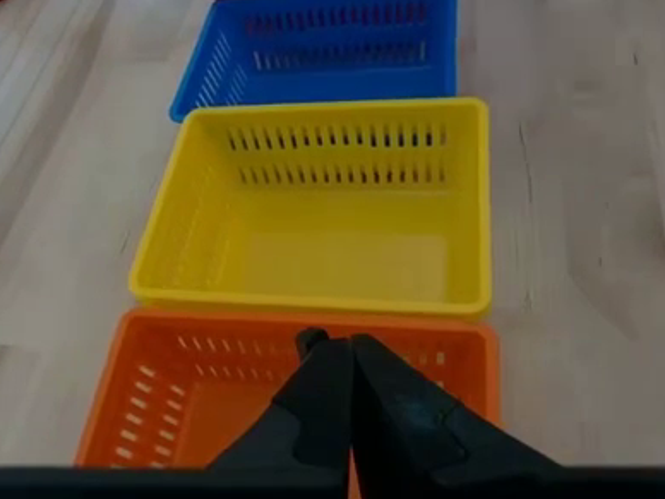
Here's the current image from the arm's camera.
> Find the distance between the surface at (581, 105) and the camera.
35.6cm.
> Find the distance between the surface at (120, 383) and the camera.
22.7cm.
> Find the distance between the surface at (616, 31) and the camera.
39.2cm.
